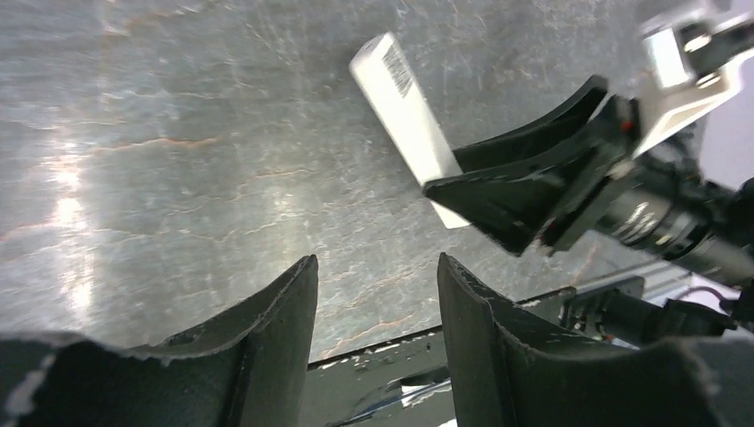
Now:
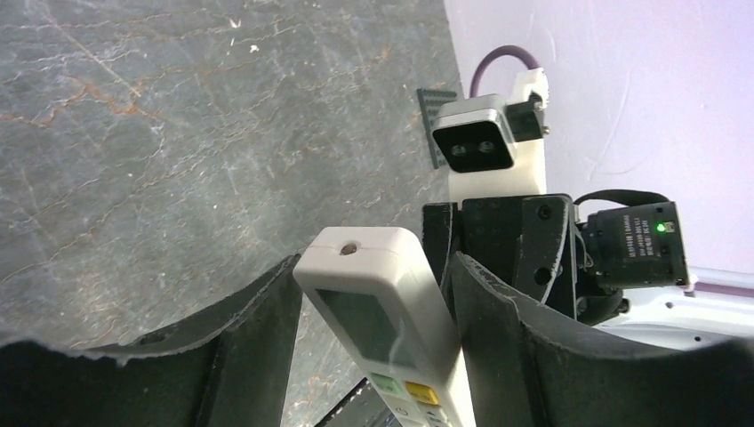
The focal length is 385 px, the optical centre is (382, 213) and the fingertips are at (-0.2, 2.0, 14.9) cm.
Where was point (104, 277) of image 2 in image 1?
[331, 126]
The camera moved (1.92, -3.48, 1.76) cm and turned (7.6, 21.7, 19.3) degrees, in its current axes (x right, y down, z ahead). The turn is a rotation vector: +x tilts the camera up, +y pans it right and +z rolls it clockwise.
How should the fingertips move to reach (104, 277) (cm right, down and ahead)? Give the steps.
In image 1: (331, 126)
Lens distortion: small
With the camera's turn undone = (331, 126) rotated by (-7.6, -21.7, -19.3) degrees = (150, 220)
Parallax in y = 220 - 277 = -57 px
Pixels from centre = 220 - 213 = 7 px
Depth = (focal length * move down - pixels from centre * move ahead) / parallax = (385 * (-3.48) - 7 * 1.76) / (-57) = (-1339.8 - 12.32) / (-57) = -1352.12 / (-57) = 23.7 cm
Right of the camera ≈ -17.4 cm
Down from the camera ≈ 4.0 cm
From the fingertips = (right, down, depth) - fingertips = (-17.4, 4.0, 23.7) - (-0.2, 2.0, 14.9) = (-17.2, 2.0, 8.8) cm
Between the fingers? no
